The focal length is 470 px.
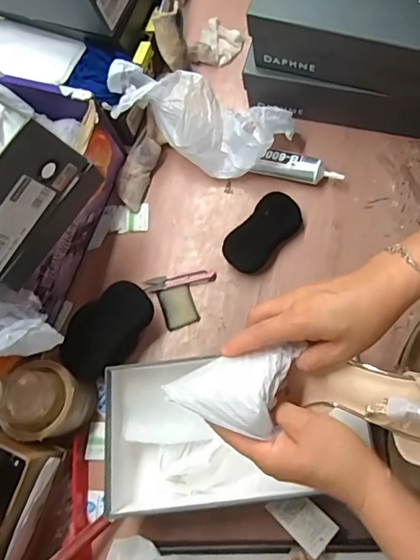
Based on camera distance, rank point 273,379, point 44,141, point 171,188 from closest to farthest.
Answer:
point 273,379 → point 44,141 → point 171,188

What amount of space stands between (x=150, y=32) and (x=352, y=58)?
0.31 m

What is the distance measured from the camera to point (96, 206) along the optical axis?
68.9 cm

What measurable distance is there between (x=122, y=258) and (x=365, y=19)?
0.45 m

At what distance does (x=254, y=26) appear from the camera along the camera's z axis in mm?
559

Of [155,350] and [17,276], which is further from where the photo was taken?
[155,350]

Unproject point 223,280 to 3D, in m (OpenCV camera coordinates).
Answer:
(0.022, -0.004, 0.670)

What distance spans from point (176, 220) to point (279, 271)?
0.17 meters

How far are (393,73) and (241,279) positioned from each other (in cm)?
34.4

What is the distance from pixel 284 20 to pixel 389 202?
292 millimetres

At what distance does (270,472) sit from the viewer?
1.255 feet

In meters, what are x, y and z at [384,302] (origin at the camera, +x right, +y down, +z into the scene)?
(0.138, 0.016, 0.356)

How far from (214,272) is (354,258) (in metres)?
0.20

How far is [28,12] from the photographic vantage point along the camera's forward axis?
64.7cm

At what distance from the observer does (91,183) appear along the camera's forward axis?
55.0cm

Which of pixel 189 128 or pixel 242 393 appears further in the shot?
pixel 189 128

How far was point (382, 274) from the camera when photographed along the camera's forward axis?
0.36 meters

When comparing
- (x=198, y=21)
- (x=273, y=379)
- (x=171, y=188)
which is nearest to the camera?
(x=273, y=379)

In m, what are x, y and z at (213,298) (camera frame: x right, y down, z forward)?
(0.009, 0.022, 0.669)

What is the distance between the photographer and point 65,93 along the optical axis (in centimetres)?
60.6

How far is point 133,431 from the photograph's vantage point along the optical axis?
601mm

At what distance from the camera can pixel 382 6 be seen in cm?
50.8

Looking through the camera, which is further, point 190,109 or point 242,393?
point 190,109
